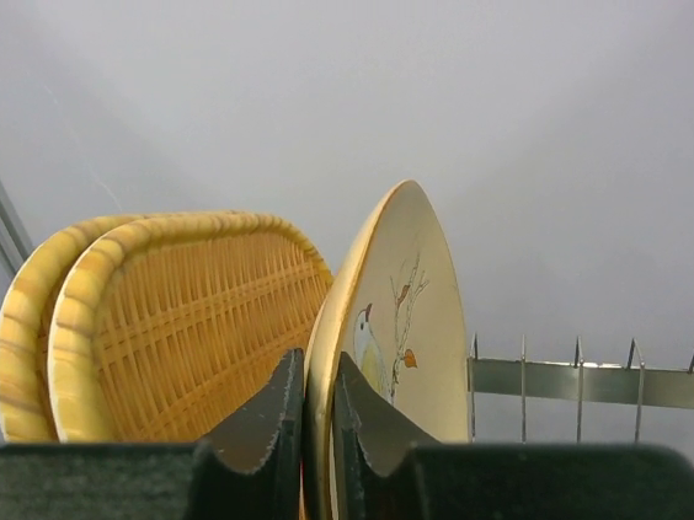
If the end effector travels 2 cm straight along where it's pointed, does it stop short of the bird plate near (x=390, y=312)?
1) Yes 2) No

1

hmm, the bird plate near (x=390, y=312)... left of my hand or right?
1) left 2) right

2

